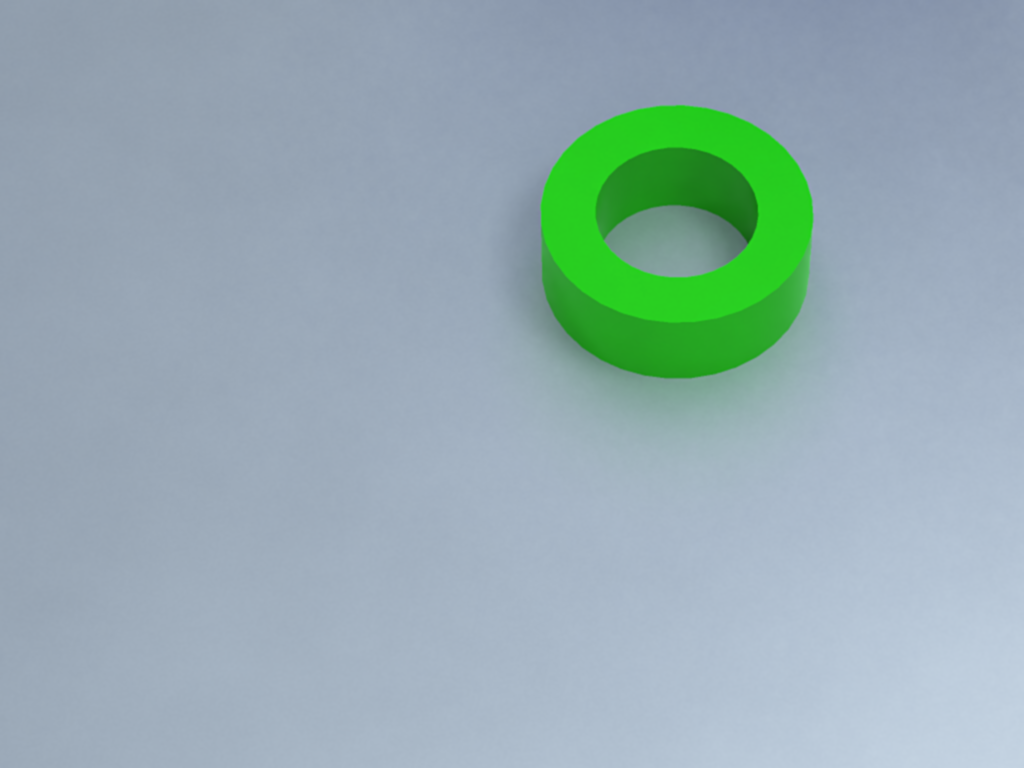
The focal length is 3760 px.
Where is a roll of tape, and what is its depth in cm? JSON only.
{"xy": [676, 174], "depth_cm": 75.3}
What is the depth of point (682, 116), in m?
0.75
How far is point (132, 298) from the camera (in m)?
0.75
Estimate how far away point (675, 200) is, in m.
0.76
